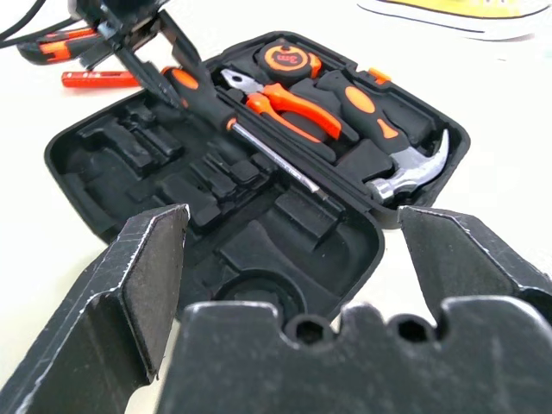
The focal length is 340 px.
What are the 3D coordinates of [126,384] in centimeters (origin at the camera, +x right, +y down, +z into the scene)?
(-2.8, 3.4, 6.4)

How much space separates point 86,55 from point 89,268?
0.806ft

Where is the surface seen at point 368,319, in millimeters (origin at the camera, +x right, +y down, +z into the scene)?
(14, 17, 51)

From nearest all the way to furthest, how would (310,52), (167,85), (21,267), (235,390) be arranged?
(235,390), (21,267), (167,85), (310,52)

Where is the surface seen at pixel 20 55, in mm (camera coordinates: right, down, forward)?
(-270, -159, 359)

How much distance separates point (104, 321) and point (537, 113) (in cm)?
37.5

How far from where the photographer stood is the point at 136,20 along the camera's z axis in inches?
9.22

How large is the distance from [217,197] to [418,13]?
0.322 m

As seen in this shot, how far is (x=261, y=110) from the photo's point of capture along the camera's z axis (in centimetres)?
30.1

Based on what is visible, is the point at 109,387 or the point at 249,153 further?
the point at 249,153

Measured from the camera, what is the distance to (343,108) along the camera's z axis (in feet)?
1.034

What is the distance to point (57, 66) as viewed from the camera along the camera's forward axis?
351 millimetres

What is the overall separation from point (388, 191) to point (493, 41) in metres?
0.248

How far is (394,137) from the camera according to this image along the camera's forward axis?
29.4 cm

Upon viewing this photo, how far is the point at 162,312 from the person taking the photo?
0.244ft

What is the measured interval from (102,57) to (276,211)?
173mm

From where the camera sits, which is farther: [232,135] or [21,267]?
[232,135]

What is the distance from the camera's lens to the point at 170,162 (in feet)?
0.922

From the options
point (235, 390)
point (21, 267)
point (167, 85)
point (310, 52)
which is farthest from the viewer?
point (310, 52)

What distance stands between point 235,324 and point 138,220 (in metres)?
0.041

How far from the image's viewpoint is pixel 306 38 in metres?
0.367

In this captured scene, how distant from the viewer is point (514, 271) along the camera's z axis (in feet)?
0.199

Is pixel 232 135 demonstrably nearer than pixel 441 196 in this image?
No
